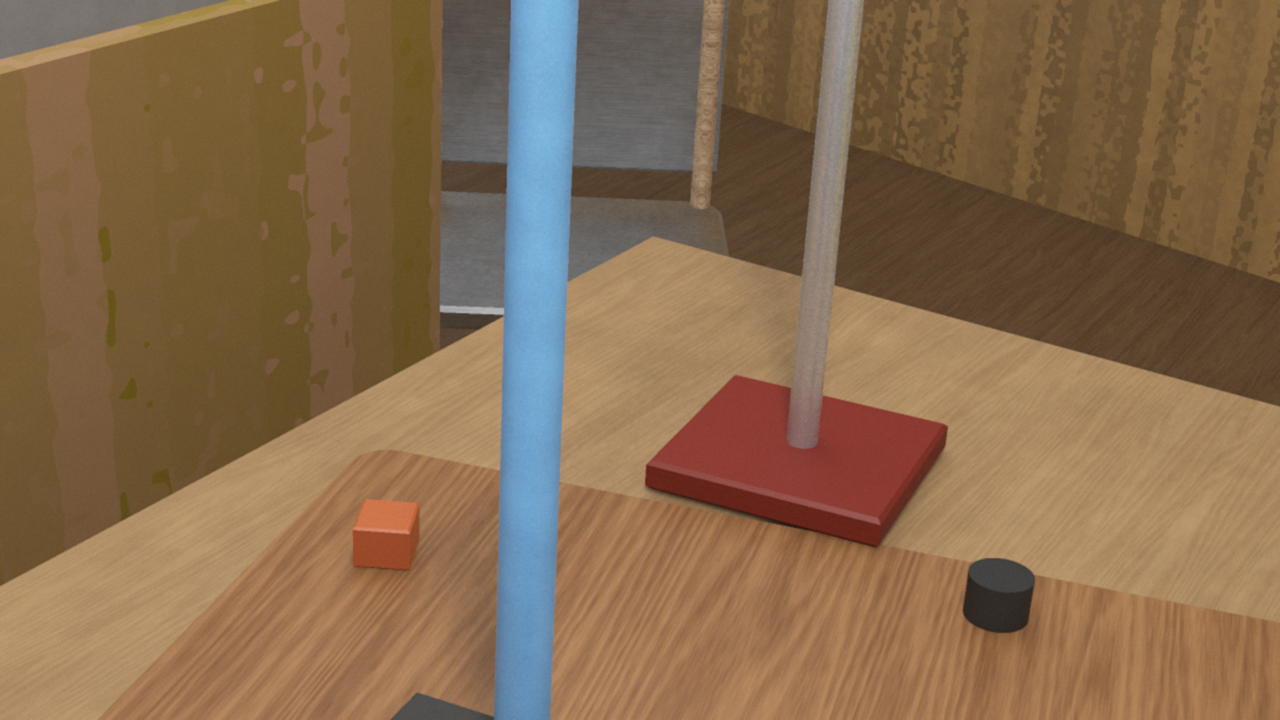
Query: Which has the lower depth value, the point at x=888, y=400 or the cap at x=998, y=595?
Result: cap at x=998, y=595
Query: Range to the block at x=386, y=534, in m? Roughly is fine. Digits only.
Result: 0.78
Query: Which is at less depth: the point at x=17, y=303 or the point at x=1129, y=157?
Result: point at x=17, y=303
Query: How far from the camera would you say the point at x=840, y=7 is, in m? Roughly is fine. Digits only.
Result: 0.79
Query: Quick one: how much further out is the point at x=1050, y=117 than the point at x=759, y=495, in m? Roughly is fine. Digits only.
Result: 3.17
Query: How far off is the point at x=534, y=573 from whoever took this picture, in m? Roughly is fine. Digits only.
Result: 0.60
